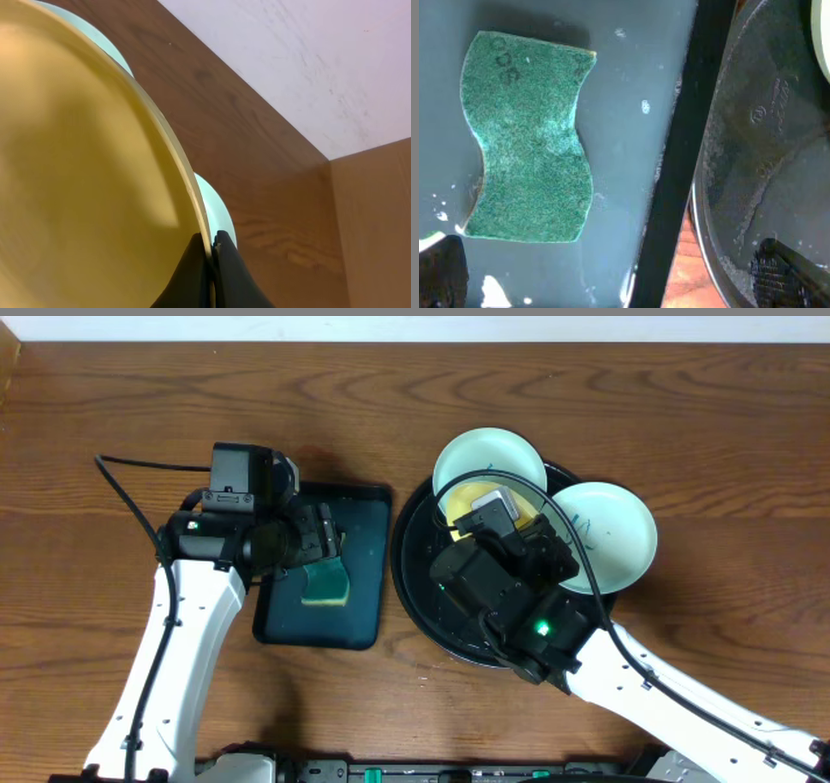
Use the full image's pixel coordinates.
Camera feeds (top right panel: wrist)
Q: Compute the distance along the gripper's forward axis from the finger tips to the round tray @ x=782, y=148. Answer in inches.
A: 7
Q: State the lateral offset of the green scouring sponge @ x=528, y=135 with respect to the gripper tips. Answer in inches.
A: 2 left
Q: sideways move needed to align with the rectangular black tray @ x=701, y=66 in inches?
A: 2 right
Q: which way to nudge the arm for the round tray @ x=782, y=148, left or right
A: right
